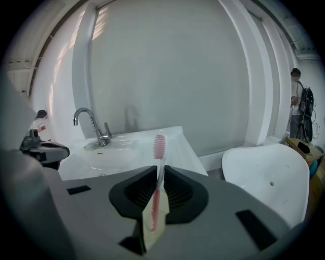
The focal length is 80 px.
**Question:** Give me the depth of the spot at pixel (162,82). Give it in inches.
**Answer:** 19.1

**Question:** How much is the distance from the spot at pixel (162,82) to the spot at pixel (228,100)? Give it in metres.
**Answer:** 0.557

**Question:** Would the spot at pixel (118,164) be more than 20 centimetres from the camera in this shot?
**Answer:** Yes.

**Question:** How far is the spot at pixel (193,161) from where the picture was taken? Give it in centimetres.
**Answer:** 23.0

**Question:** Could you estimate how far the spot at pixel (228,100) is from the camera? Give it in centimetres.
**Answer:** 50.9

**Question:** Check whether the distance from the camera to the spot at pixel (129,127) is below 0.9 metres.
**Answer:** Yes.

